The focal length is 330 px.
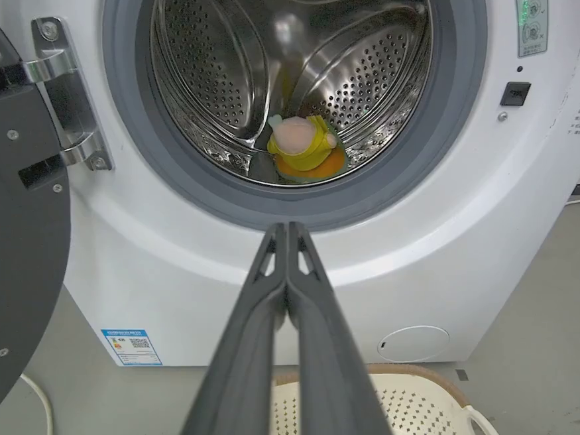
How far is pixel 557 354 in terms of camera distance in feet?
1.947

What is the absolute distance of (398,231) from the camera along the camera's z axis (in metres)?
0.396

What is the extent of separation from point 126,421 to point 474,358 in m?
0.614

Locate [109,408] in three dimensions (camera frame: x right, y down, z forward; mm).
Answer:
(-301, 316, 532)

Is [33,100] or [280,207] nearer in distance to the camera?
[33,100]

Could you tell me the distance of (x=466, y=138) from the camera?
0.324m

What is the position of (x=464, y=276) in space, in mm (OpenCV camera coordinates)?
(227, 77, 418)

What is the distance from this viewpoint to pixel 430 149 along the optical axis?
329 millimetres

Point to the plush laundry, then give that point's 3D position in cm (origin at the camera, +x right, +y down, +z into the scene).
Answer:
[303, 147], at (2.0, -12.2, 56.2)

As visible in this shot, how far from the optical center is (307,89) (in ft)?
2.149

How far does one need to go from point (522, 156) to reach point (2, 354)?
528mm

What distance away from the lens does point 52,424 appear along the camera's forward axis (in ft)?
1.667

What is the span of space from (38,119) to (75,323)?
540 millimetres

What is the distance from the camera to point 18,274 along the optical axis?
276mm

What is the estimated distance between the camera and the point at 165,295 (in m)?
0.438

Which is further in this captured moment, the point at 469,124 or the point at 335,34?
the point at 335,34

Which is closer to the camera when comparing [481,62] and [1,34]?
[1,34]

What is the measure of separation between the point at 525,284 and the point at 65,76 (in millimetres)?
896
